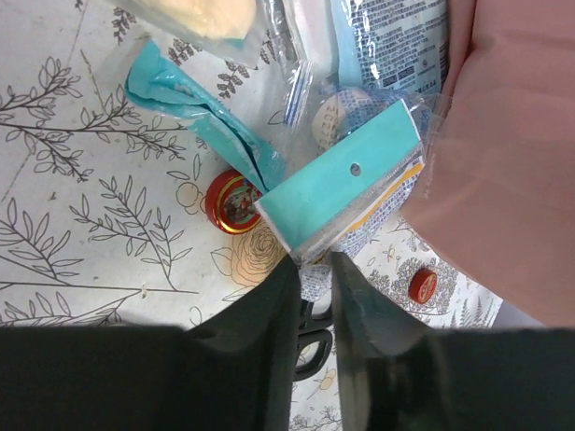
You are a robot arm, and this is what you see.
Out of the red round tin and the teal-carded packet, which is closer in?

The teal-carded packet.

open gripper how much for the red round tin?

Approx. 2.5 cm.

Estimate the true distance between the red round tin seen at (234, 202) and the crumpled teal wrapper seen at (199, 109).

Approx. 4.0 cm.

